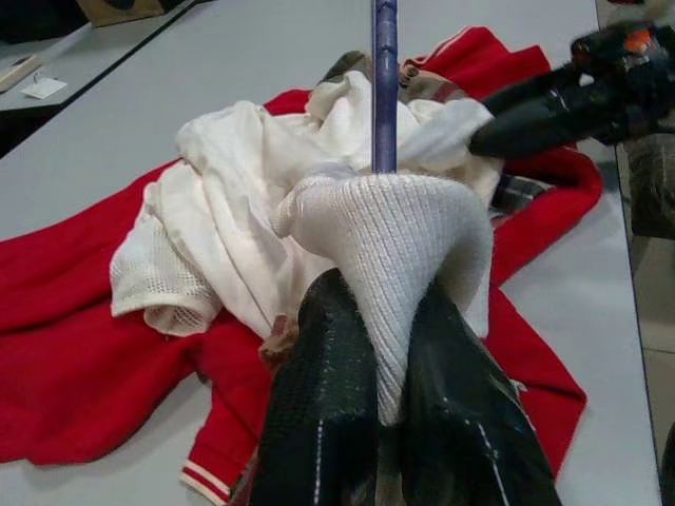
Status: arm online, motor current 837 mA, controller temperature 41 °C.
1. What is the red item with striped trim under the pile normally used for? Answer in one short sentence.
It is a piece of clothing, normally worn on the body.
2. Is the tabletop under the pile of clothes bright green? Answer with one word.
No
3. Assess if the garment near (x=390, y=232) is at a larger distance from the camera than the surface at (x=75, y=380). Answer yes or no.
No
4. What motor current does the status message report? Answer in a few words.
837 mA
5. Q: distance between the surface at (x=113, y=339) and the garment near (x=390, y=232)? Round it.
10in
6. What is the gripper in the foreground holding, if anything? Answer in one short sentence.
It is holding a piece of white ribbed knit fabric.
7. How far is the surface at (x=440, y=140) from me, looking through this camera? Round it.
10in
